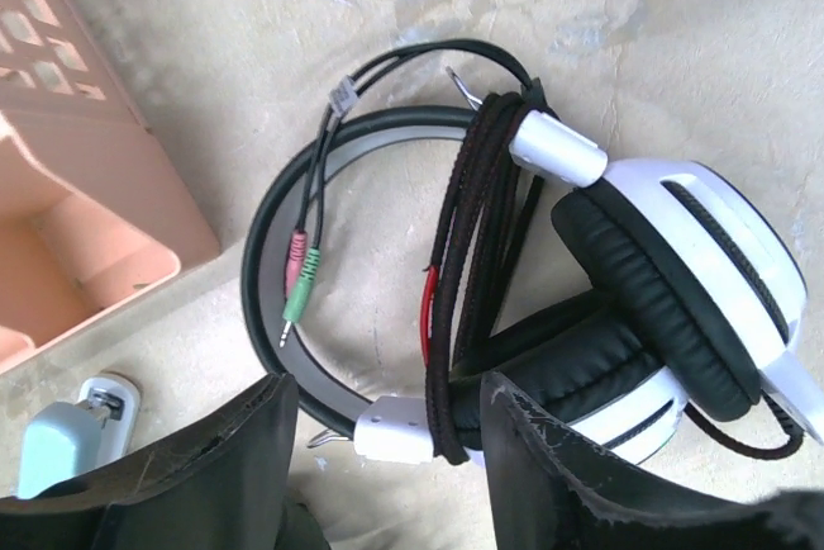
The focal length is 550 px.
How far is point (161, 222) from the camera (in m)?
0.227
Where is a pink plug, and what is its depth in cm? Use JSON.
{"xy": [298, 249], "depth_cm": 24.0}
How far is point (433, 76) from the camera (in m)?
0.243
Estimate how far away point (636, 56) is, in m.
0.235
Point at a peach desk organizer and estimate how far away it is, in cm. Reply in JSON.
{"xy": [37, 221], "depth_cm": 26.8}
